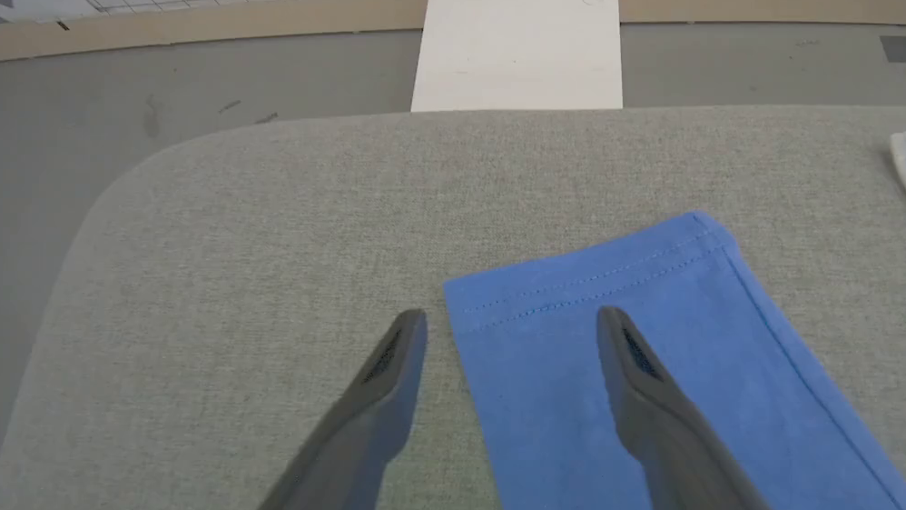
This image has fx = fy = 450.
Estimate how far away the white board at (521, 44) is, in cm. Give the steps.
True size: about 21.8 cm
Opposite edges: (421, 46), (619, 43)
Apparent size = sqrt((619 - 421)^2 + (46 - 43)^2) = 198 px
Distance = focal length * true size / apparent size = 450 * 21.8 / 198 = 49.5 cm
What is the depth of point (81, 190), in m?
0.693
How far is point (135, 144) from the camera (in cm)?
70.8
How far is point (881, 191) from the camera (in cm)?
16.3
